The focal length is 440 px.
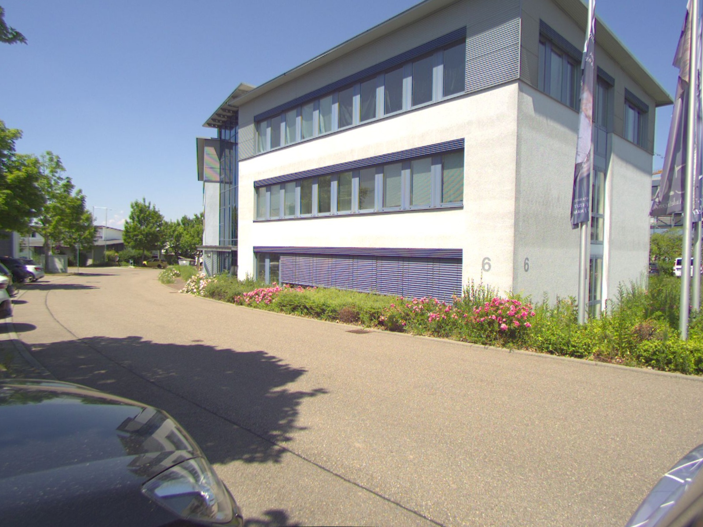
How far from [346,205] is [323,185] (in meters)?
3.53

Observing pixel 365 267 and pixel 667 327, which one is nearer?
pixel 667 327

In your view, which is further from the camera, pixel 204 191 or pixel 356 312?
pixel 204 191

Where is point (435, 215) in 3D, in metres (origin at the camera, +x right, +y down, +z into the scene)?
(2.66, -1.48, 14.00)

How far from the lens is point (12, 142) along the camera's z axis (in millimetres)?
20297

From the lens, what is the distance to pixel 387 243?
50.7 feet

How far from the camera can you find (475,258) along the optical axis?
513 inches

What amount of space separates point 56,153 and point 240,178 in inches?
864

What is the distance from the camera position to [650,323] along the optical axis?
24.7ft

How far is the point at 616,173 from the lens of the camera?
17.3 m

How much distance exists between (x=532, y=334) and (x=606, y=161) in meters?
11.9

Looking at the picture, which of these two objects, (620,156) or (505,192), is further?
(620,156)

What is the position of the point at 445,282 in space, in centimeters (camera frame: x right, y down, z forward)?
(295, 57, 1385)

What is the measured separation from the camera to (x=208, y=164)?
1185 inches

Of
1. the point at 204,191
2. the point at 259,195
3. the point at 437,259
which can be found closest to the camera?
the point at 437,259

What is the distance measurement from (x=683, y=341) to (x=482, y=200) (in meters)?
6.72

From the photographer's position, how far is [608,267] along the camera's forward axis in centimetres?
1743

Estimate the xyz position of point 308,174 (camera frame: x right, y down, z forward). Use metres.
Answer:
(-1.85, -3.71, 18.74)

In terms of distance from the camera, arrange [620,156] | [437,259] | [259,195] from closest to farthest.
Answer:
[437,259]
[620,156]
[259,195]

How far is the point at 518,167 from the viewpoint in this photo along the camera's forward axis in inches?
474

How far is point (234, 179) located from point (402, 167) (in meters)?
15.2

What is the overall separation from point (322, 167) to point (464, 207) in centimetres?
703

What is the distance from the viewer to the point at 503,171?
12.3 meters
